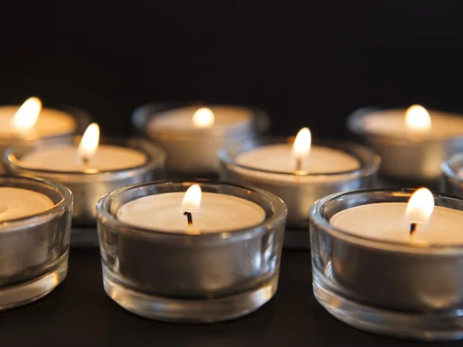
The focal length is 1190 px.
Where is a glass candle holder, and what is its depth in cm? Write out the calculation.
Pixel: (190, 259)
Opposite edges: (101, 257), (278, 261)
Span in the image = √((278 − 101)² + (261 − 257)²) = 177 px
Physical span ≈ 4.4 cm
Depth = focal length × physical span ÷ span in the image = 1190 × 4.4 ÷ 177 = 29.6 cm
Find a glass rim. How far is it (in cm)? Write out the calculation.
Pixel: (193, 238)
Opposite edges: (98, 215), (286, 216)
Span in the image = √((286 − 98)² + (216 − 215)²) = 188 px
Physical span ≈ 4.7 cm
Depth = focal length × physical span ÷ span in the image = 1190 × 4.7 ÷ 188 = 29.8 cm
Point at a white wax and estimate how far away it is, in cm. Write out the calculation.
Pixel: (202, 221)
Opposite edges: (117, 212), (264, 214)
Span in the image = √((264 − 117)² + (214 − 212)²) = 147 px
Physical span ≈ 4.0 cm
Depth = focal length × physical span ÷ span in the image = 1190 × 4.0 ÷ 147 = 32.4 cm
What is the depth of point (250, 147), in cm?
39.7
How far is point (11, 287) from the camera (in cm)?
30.4
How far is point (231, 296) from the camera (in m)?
0.30
